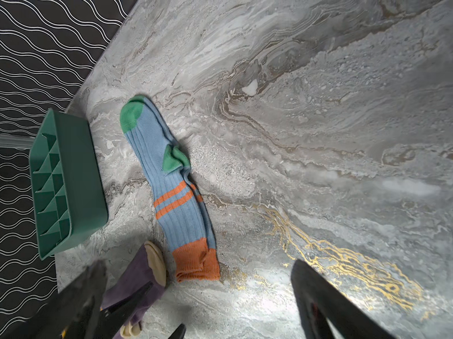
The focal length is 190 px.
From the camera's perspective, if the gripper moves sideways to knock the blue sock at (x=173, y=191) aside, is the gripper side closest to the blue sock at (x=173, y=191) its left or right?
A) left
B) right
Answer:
A
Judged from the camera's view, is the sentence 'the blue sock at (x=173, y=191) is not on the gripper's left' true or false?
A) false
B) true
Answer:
A
